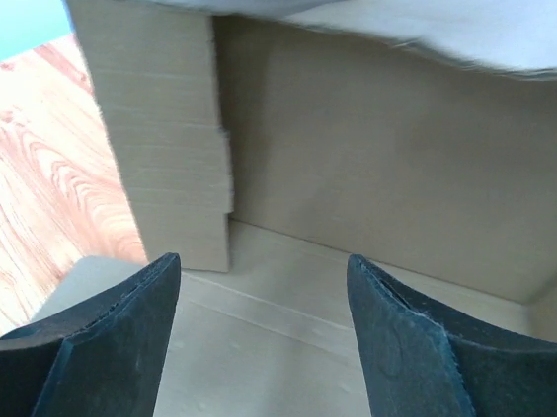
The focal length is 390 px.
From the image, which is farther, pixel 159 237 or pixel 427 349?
pixel 159 237

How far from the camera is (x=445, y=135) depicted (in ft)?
0.62

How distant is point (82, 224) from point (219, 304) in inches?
5.32

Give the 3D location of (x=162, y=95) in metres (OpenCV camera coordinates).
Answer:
(-0.053, -0.052, 0.173)

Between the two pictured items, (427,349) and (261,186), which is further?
(261,186)

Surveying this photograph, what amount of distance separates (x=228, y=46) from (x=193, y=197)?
0.08 meters

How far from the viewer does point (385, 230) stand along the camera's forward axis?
0.25m

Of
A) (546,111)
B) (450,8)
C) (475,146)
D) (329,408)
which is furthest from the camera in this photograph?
(329,408)

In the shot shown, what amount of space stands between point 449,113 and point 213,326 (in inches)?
7.25

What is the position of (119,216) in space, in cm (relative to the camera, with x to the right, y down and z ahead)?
(-12.8, 0.6, 30.6)

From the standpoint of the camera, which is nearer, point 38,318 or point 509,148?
point 509,148

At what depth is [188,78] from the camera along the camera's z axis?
167mm

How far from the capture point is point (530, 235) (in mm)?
217

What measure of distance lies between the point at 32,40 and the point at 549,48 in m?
0.59

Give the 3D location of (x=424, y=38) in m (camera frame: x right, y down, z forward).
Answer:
(0.048, -0.056, 0.127)

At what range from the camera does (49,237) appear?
11.53 inches

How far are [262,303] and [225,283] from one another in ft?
0.10

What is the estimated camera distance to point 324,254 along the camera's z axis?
0.929 feet

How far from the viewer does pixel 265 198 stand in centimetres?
26.9

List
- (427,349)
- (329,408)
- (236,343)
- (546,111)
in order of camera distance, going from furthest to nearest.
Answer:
(236,343) → (329,408) → (546,111) → (427,349)

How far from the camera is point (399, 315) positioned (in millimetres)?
93

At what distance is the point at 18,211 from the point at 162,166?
0.19 metres

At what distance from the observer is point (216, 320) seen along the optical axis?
0.821 feet
